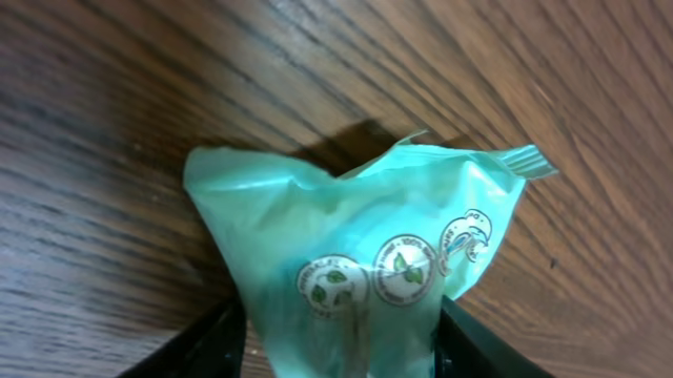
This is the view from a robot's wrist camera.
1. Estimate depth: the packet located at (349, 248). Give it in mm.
75 millimeters
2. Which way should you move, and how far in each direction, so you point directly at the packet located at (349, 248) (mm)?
4 millimeters to the right, then 28 millimeters up
